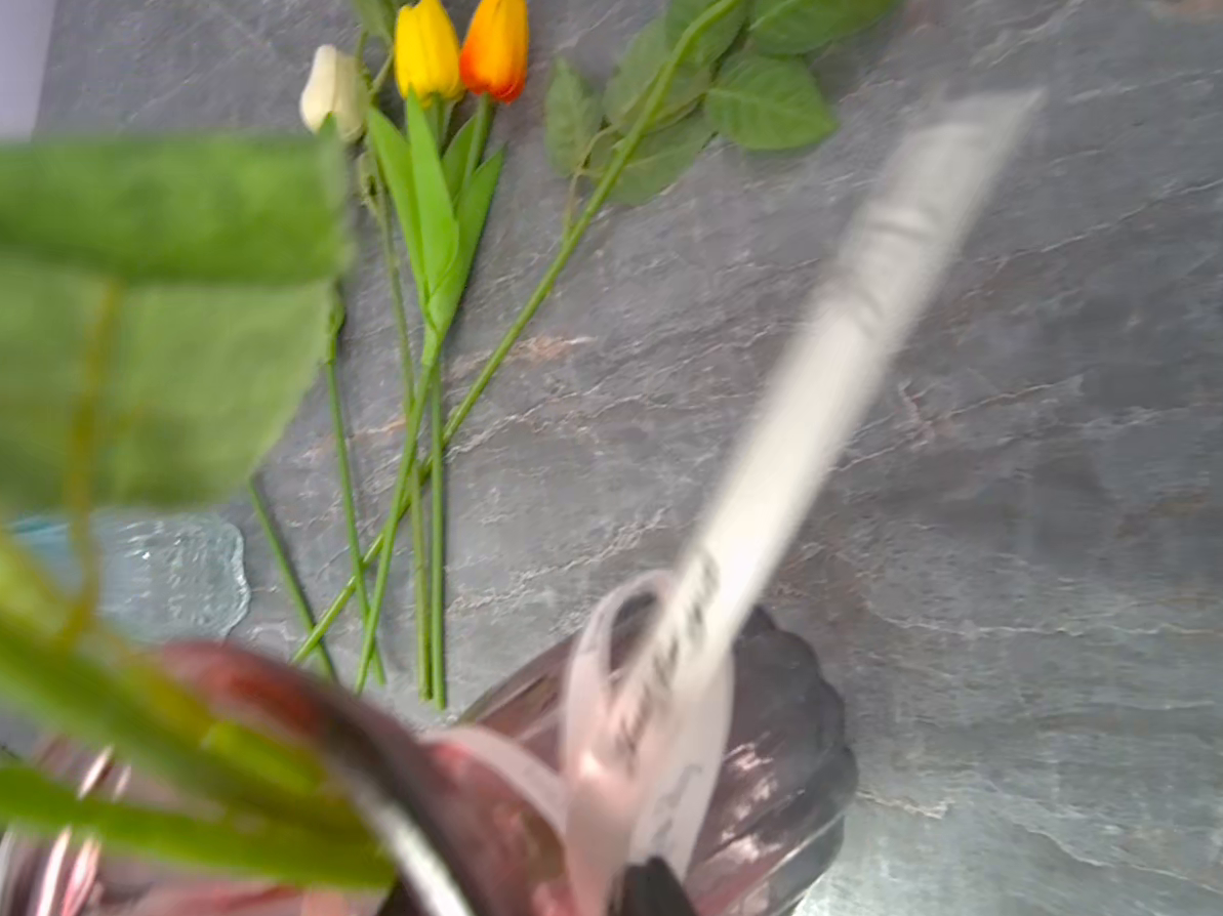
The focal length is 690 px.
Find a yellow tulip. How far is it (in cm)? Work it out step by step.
Position in the image: (425, 35)
Endpoints: (420, 0), (431, 99)
Apparent span = sqrt((431 - 420)**2 + (99 - 0)**2) = 100 px
Physical span ~ 4.6 cm
Distance from the camera = focal length * physical span / apparent span = 690 * 4.6 / 100 = 31.7 cm
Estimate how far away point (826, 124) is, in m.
0.262
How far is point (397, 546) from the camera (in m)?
0.351
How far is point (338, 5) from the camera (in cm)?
41.9
